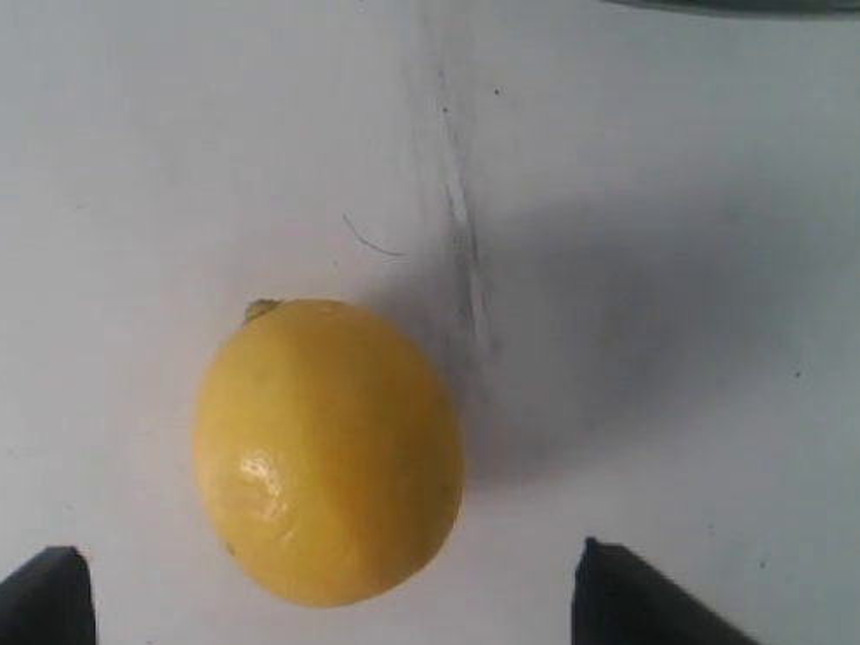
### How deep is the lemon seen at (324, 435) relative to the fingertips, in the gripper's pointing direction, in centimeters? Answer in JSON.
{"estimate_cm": 4.7}

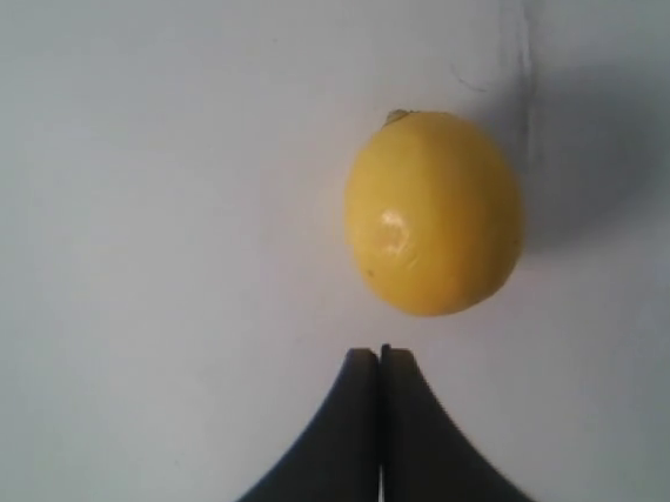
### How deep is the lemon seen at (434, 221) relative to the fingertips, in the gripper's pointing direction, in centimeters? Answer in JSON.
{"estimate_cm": 5.5}

